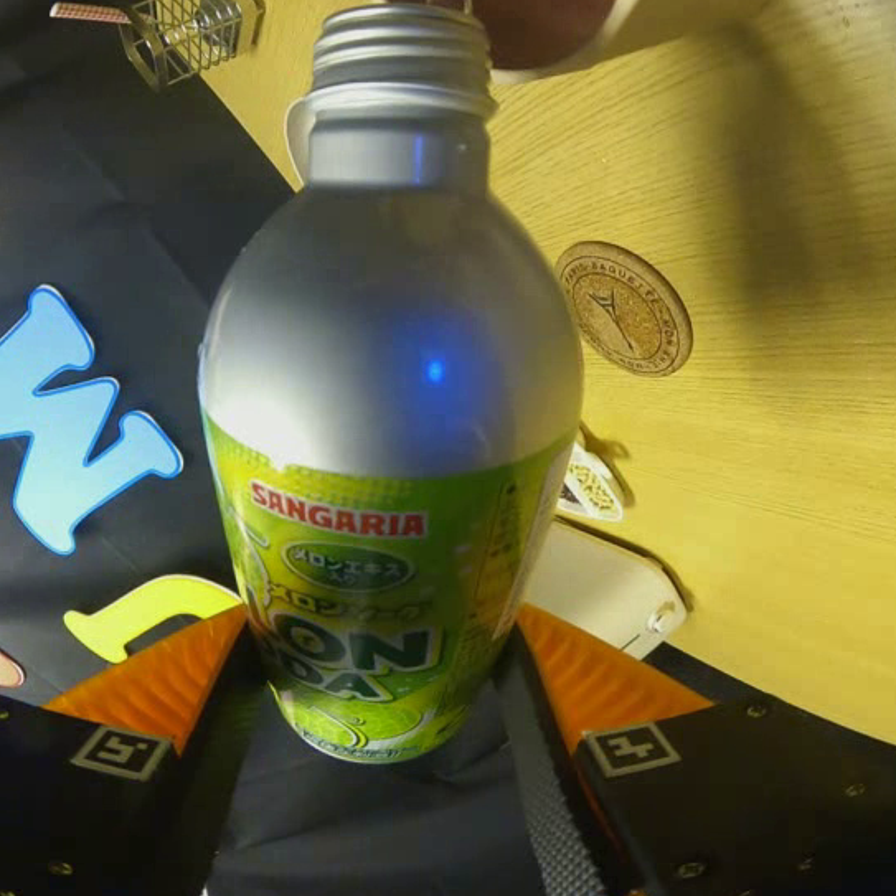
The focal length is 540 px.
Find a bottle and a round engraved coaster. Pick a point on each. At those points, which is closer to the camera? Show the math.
Bottle: at (391, 441), depth ≈ 7.0 cm
Round engraved coaster: at (624, 307), depth ≈ 31.8 cm
Compare the depths: 7.0 < 31.8
Answer: bottle
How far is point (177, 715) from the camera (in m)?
0.086
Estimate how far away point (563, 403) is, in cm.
8.1
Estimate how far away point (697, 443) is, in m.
0.350
